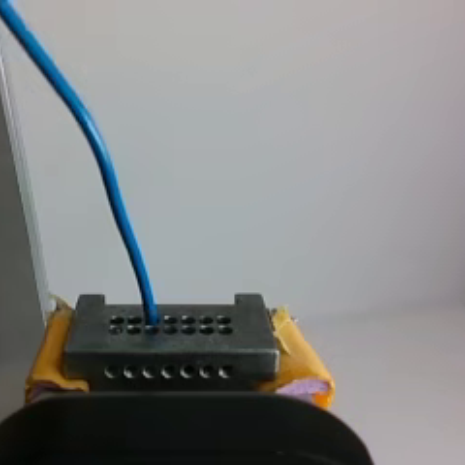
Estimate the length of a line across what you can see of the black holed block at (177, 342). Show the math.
Real size ≈ 4.2 cm
Endpoints: (66, 342), (274, 342)
Size in pixels = 274 - 66 = 208 px
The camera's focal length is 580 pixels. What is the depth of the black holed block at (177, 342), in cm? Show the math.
Distance from the camera = focal length × real size / size in pixels = 580 × 4.2 / 208 = 11.7 cm
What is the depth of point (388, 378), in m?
1.28
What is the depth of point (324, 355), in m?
1.34
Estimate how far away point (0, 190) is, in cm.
30.5
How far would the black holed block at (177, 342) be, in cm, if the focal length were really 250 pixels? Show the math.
Distance from the camera = focal length × real size / size in pixels = 250 × 4.2 / 208 = 5.0 cm
